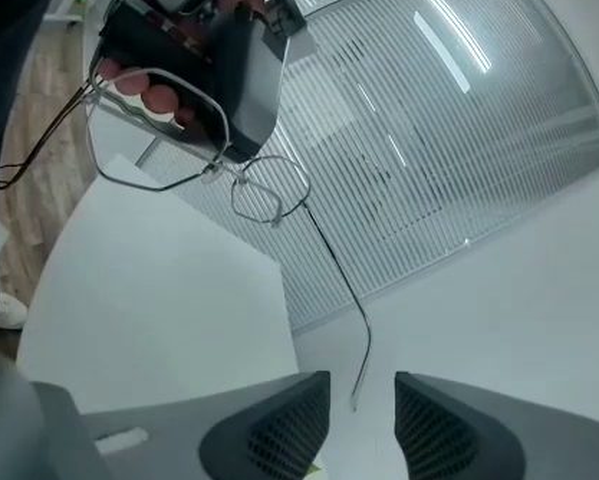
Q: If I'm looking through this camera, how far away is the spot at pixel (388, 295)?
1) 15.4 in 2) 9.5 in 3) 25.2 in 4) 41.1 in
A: 3
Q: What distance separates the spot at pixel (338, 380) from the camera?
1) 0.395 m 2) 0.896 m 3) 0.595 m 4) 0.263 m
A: 3
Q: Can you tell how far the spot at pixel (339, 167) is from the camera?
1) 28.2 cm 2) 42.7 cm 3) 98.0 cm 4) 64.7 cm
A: 4
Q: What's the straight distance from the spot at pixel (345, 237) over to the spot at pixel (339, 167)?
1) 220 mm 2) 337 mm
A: 1
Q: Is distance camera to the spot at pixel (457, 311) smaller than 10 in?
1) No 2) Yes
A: 1
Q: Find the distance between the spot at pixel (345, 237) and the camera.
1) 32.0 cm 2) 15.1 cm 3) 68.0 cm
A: 3
